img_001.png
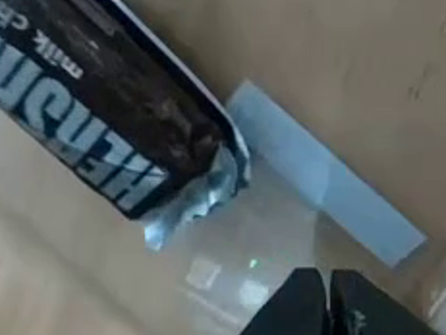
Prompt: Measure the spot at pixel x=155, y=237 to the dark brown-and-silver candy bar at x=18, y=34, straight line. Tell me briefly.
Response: Around 4.1 centimetres.

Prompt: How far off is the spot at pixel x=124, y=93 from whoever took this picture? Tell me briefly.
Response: Maybe 9.9 centimetres.

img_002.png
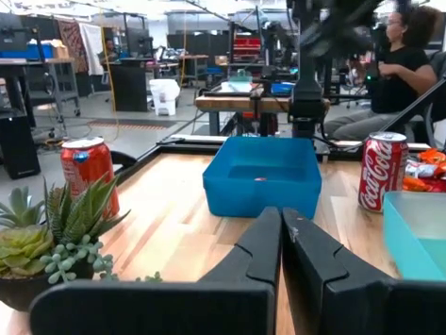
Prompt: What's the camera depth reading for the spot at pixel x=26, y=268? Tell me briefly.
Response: The depth is 29.3 centimetres.

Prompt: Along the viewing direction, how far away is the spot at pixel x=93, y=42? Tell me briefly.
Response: The depth is 562.5 centimetres.

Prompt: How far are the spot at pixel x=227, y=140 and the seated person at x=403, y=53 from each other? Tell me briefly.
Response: 160.3 centimetres

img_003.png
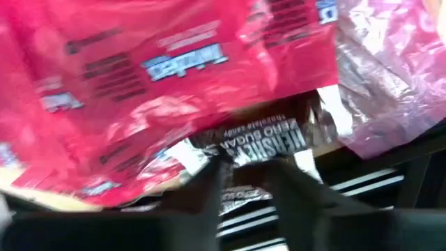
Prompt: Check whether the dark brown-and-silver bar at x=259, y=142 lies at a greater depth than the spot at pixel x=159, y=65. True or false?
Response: True.

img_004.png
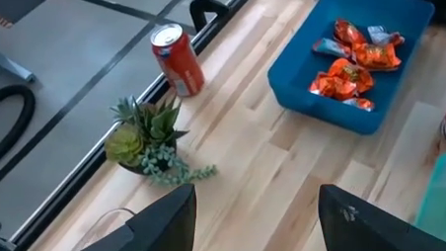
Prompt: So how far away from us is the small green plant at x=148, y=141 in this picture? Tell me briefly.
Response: Looks like 47.6 centimetres.

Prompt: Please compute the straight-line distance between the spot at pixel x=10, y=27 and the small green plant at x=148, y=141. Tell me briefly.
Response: 287.4 centimetres or so.

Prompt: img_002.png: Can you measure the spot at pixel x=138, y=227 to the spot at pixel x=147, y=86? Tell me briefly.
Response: My estimate is 568.5 centimetres.

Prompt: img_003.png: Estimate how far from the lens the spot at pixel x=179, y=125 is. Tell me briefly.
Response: Maybe 9.1 centimetres.

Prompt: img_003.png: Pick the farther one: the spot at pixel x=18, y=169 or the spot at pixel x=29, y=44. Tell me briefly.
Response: The farther one is the spot at pixel x=18, y=169.

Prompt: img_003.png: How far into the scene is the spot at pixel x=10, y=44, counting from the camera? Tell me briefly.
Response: Somewhere near 7.0 centimetres.

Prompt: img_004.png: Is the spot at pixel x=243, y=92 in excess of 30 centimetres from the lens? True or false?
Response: True.

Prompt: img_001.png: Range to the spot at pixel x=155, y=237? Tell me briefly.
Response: Around 11.3 centimetres.

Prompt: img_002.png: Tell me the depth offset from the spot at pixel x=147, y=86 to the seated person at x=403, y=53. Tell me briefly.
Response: I'd say -407.8 centimetres.

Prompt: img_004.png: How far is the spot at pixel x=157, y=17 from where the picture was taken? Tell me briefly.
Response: Approximately 233.9 centimetres.

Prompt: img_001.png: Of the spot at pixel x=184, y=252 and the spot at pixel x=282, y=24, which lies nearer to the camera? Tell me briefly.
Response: The closer one is the spot at pixel x=282, y=24.

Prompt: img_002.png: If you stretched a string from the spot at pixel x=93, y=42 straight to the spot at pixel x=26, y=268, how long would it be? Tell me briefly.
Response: Estimated: 616.1 centimetres.

